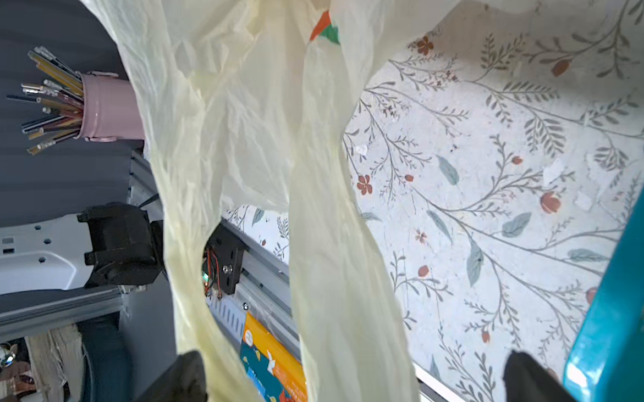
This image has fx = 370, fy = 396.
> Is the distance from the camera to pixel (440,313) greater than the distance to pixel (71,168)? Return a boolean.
false
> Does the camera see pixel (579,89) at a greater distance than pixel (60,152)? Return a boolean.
false
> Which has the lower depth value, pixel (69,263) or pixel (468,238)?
pixel (468,238)
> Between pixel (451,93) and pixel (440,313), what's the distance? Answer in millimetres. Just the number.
160
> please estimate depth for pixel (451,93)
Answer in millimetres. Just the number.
267
